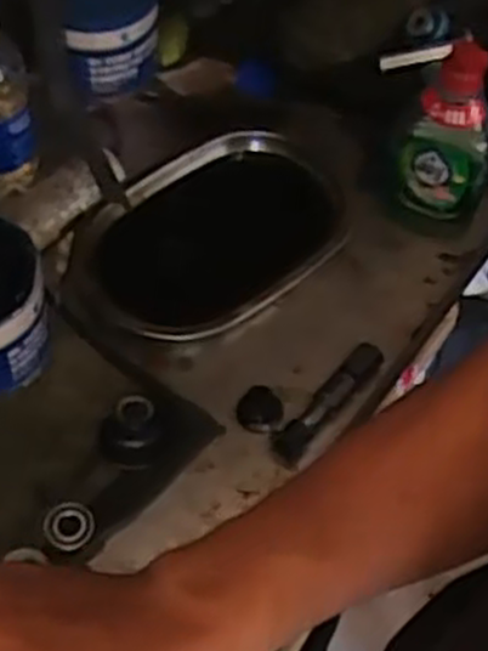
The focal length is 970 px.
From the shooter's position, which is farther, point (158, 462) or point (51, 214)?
point (51, 214)

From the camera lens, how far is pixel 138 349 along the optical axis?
69.7 cm

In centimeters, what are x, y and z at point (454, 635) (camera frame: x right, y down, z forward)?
(9.8, 14.5, 44.6)

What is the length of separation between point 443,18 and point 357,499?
0.502m

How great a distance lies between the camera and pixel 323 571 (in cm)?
40.4

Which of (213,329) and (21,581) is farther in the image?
(213,329)

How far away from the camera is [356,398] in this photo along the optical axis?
0.672 metres

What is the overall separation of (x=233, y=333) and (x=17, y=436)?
16.8 cm

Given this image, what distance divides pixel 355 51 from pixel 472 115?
159mm

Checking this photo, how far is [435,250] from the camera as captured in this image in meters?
0.761

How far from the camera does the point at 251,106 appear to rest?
0.807m

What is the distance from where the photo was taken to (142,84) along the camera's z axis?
84.5 cm

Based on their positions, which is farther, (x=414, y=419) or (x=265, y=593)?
(x=414, y=419)

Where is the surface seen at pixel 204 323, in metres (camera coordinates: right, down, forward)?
(-0.028, -0.001, 0.709)

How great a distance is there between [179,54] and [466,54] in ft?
0.966

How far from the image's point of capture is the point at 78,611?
365mm

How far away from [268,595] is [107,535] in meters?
0.243

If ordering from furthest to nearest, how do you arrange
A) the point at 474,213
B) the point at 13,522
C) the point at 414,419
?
the point at 474,213, the point at 13,522, the point at 414,419

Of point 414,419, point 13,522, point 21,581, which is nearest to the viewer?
point 21,581

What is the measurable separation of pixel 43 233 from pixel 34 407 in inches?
5.59

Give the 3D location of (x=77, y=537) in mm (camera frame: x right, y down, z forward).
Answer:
(-105, 133, 611)

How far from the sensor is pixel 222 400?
684 millimetres

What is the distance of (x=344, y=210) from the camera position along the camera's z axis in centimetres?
77.5
